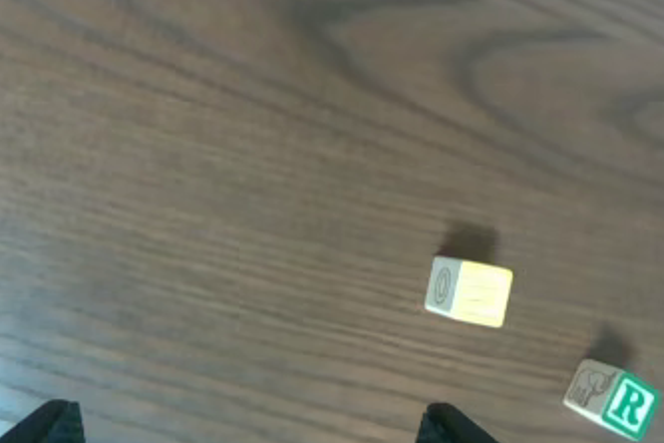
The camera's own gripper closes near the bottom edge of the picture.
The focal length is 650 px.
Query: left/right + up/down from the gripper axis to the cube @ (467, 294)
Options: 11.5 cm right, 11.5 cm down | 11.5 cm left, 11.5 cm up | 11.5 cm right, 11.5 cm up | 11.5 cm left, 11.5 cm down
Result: 11.5 cm right, 11.5 cm down
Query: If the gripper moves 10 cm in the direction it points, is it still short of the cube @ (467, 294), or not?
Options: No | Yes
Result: Yes
